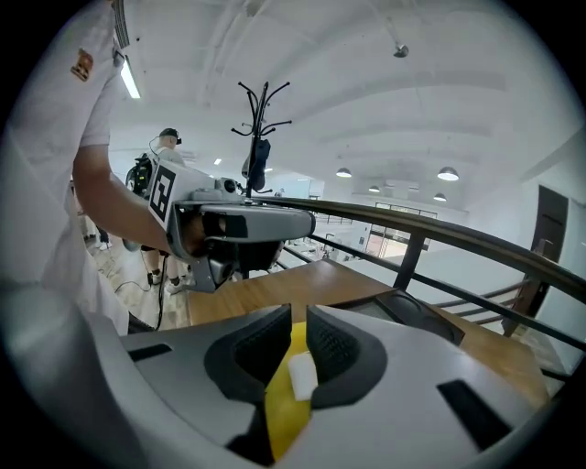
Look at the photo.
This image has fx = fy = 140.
Operator: quick check: the coat rack at column 258, row 136 or pixel column 286, row 117 closer to cam? Use a full sentence.
Robot: Measured from the camera, the closer of the coat rack at column 258, row 136 and pixel column 286, row 117 is the coat rack at column 258, row 136.
Operator: quick check: pixel column 405, row 166 or pixel column 368, row 125 closer to cam? Use a full sentence.
Robot: Measured from the camera, the closer of pixel column 405, row 166 and pixel column 368, row 125 is pixel column 368, row 125.
Operator: quick check: pixel column 310, row 203 or pixel column 353, row 148 closer to cam? Use a full sentence.
Robot: Measured from the camera, the closer of pixel column 310, row 203 and pixel column 353, row 148 is pixel column 310, row 203.
